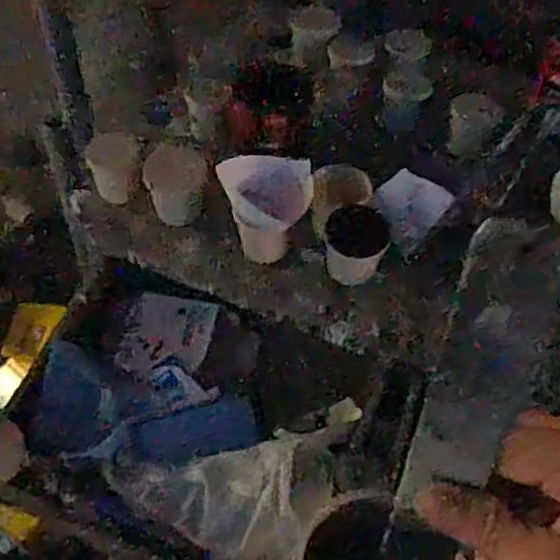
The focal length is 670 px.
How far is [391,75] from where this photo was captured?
84.6cm

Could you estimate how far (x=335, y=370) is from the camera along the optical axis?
86.5 cm

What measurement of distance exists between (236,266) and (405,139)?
0.272 metres

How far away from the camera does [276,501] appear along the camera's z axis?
713 millimetres

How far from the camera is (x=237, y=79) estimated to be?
2.842 feet

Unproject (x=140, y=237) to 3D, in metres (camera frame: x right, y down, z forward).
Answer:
(-0.192, -0.058, 0.917)

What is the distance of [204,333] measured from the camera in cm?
93.9

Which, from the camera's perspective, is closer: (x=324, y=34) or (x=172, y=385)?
(x=324, y=34)

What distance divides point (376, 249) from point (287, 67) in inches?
10.29

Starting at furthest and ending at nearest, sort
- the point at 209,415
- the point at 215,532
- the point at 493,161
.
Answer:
1. the point at 209,415
2. the point at 493,161
3. the point at 215,532

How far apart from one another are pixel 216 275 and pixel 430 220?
29.0cm

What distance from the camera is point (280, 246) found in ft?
2.821

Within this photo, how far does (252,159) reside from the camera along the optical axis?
0.839m

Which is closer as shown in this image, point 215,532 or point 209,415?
point 215,532

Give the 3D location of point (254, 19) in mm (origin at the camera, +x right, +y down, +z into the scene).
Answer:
(-32, -330, 847)

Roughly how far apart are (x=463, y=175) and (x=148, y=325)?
46.8 centimetres

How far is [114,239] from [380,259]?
0.361 m

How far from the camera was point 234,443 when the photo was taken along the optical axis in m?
0.912

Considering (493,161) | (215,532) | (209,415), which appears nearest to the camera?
(215,532)

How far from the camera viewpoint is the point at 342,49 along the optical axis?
2.781ft

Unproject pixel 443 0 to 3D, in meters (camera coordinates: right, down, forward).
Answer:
(0.194, -0.332, 0.798)

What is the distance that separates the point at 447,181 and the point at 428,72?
0.449ft

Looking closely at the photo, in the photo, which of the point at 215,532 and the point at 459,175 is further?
the point at 459,175
